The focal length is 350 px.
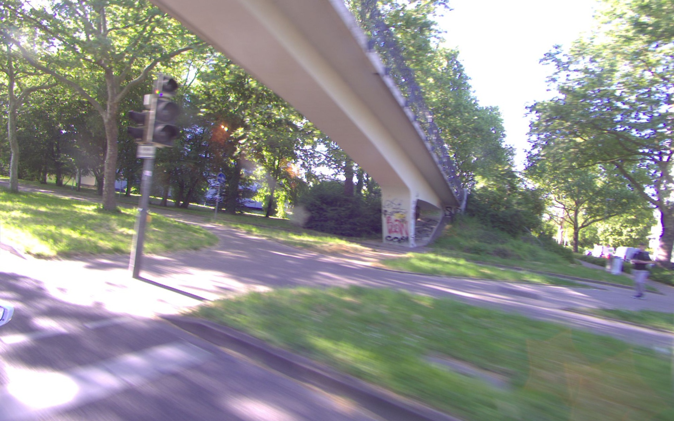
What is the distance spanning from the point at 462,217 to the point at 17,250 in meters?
23.9

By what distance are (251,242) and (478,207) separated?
57.1ft

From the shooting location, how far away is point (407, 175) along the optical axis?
16.8m

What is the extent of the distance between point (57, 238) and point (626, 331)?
12426 millimetres

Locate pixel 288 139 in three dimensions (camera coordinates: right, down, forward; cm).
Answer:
(-348, -537, 2415)

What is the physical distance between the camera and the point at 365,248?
1669 centimetres

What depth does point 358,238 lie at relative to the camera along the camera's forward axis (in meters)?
20.0

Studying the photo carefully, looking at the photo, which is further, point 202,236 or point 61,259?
point 202,236

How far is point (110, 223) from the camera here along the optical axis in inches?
492

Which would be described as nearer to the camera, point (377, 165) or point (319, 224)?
point (377, 165)

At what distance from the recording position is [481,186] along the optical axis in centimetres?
2751

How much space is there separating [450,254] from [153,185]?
22.7m

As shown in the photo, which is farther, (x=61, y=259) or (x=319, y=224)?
(x=319, y=224)

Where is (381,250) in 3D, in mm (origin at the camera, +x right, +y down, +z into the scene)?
(2059, 1422, 16794)

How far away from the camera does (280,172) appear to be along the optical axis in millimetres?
32514

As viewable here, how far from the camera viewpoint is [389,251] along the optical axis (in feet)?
55.3

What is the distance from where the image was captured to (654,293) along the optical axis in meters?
13.6

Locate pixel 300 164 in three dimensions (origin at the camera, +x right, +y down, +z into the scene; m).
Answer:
(-3.62, -5.10, 33.19)

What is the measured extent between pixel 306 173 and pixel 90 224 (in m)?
23.3

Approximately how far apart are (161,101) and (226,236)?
9046mm

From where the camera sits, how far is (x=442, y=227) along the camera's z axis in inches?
1001

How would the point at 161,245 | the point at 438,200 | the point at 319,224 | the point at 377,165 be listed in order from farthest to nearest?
the point at 438,200 > the point at 319,224 > the point at 377,165 > the point at 161,245

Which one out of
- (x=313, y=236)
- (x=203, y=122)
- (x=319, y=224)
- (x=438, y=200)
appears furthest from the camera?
(x=203, y=122)
